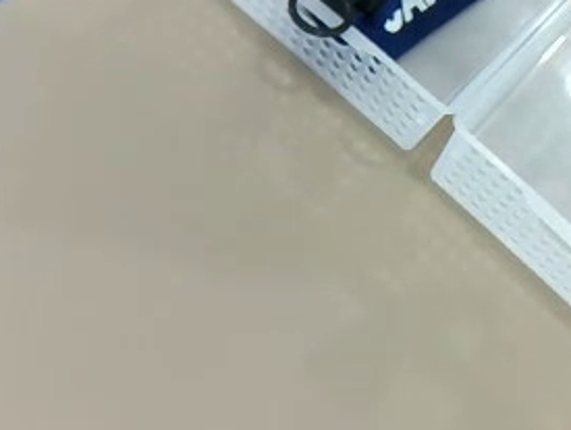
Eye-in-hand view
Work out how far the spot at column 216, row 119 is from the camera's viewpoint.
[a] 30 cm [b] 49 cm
[b] 49 cm
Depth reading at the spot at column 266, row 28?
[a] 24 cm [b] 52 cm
[b] 52 cm
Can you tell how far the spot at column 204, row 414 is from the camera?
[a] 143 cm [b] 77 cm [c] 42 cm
[c] 42 cm
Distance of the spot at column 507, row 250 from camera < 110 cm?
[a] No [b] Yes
[b] Yes
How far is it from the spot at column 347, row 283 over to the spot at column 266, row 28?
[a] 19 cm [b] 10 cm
[a] 19 cm
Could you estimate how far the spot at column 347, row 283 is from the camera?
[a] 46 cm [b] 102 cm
[a] 46 cm
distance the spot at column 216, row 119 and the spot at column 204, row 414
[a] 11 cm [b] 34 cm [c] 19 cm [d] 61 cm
[c] 19 cm
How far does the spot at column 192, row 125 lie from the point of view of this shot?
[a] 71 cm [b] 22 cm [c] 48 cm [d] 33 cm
[c] 48 cm
